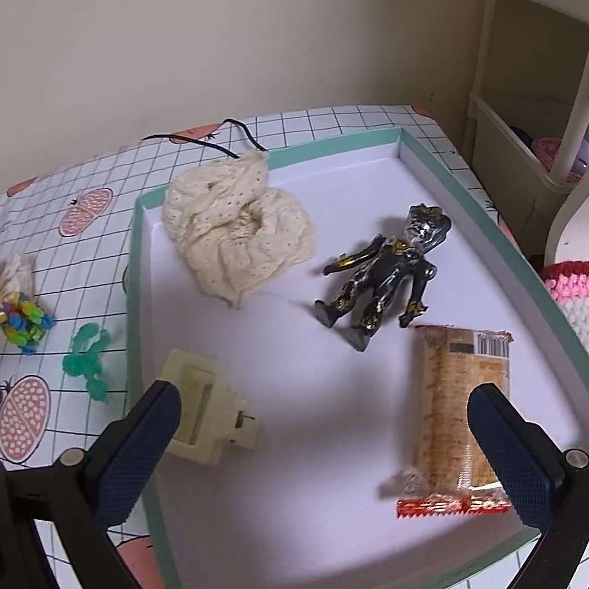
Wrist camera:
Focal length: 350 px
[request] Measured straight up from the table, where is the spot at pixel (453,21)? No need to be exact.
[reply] Its height is 4 in.
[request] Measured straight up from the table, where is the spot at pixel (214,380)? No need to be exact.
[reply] It's 1 in up.
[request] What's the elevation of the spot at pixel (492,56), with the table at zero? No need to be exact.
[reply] Its height is 3 in.
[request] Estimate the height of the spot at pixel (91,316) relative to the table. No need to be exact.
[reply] Its height is 0 in.
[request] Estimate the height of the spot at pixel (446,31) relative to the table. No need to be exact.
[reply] Its height is 4 in.
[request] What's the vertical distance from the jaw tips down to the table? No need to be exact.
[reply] The tips are 2 in up.
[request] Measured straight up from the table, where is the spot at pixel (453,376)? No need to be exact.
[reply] Its height is 1 in.
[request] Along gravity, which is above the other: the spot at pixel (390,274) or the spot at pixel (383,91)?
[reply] The spot at pixel (390,274) is higher.
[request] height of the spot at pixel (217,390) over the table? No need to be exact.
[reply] Its height is 1 in.
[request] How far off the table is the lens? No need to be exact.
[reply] It's 7 in up.
